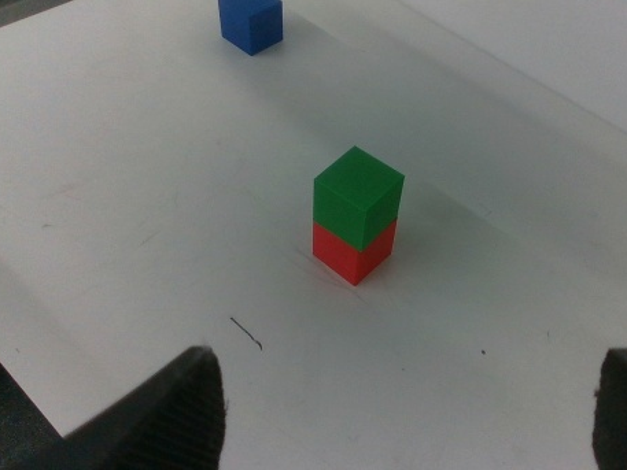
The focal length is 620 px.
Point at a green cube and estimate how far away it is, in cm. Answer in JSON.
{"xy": [357, 188], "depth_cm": 46.3}
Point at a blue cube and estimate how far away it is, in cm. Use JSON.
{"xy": [250, 8], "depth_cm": 67.3}
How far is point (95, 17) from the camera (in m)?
0.70
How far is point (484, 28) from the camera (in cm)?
76.4
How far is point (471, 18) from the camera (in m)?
0.77
